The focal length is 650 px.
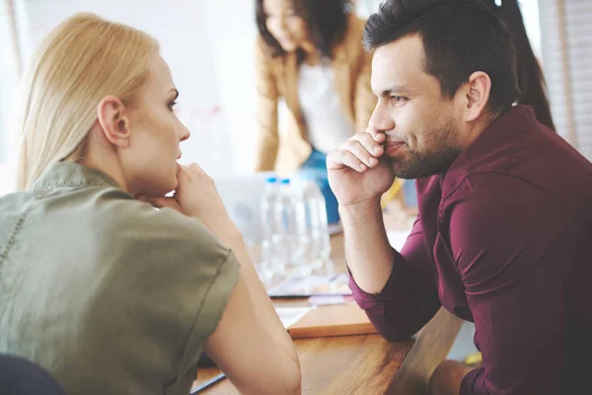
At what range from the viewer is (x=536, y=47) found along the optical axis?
11.9 ft

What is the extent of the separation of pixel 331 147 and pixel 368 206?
1.37 meters

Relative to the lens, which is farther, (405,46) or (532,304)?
(405,46)

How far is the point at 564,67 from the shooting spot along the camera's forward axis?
3.60 meters

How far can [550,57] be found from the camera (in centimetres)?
361

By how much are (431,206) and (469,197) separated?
312 millimetres

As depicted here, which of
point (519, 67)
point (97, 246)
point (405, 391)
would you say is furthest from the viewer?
point (519, 67)

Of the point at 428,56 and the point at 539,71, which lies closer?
the point at 428,56

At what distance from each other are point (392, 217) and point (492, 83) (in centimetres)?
107

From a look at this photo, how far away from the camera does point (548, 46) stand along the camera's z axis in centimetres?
361

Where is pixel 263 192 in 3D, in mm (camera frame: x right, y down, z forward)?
(-99, -17, 1995)

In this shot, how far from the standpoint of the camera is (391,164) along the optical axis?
1.37 metres

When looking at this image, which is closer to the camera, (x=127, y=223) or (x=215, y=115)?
(x=127, y=223)

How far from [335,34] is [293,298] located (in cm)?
143

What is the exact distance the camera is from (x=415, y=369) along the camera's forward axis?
122cm

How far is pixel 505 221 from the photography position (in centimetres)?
105

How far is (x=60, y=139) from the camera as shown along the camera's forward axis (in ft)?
2.84

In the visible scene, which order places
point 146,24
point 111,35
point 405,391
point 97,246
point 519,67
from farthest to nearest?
point 146,24, point 519,67, point 405,391, point 111,35, point 97,246

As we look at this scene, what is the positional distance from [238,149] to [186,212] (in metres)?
3.40

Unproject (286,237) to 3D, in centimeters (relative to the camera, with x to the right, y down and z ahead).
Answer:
(-3, 13, 207)

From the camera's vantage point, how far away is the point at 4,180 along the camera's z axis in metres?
2.71

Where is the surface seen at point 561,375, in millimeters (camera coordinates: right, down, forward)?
(441, 295, 1070)

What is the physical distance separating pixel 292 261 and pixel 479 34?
96 cm
